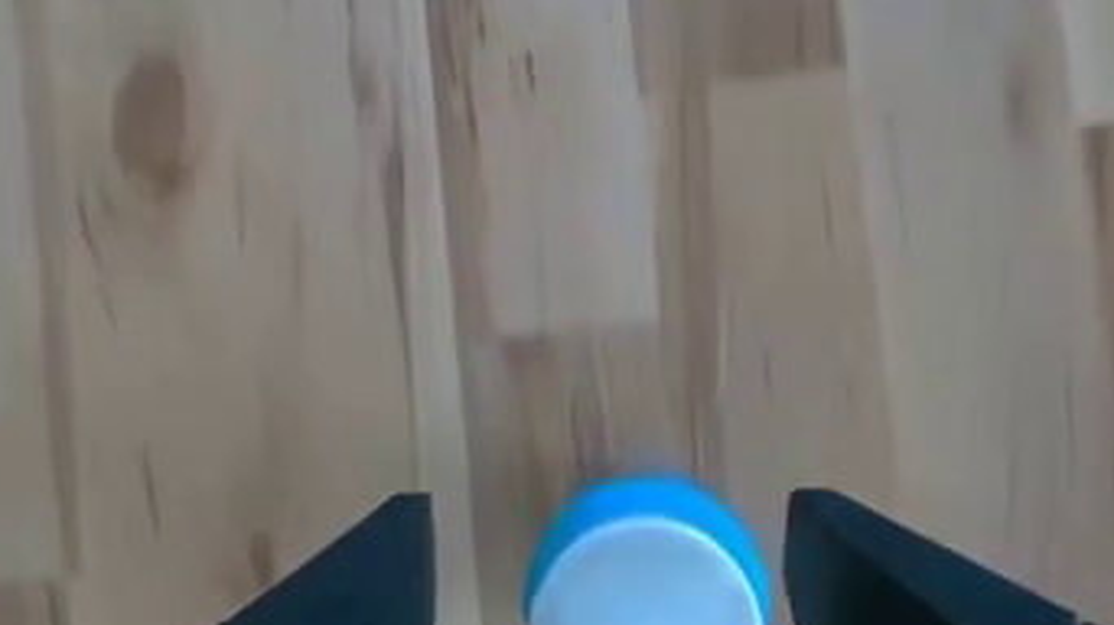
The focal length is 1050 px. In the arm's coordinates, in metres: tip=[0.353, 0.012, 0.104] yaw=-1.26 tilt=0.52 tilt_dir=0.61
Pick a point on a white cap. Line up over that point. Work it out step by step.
White cap: pixel (646, 616)
Spot straight below the gripper: (635, 522)
Gap right in the image ≈ 0.001 m
Gap up in the image ≈ -0.011 m
Image right, in the arm's axes = (cos(yaw), sin(yaw)) = (cos(-1.26), sin(-1.26)) = (0.306, -0.952)
Image up, in the arm's axes = (-sin(yaw), cos(yaw)) = (0.952, 0.306)
Move = gap right * image right + gap up * image up = 0.001 * (0.306, -0.952) + (-0.011) * (0.952, 0.306) = (-0.010, -0.004) m
New position = tip + move = (0.353, 0.012) + (-0.010, -0.004) = (0.343, 0.008) m
Distance to move = sqrt((-0.010)^2 + (-0.004)^2) = 0.011 m
Already lined up (within 0.02 m)? 0.011 < 0.02, so yes
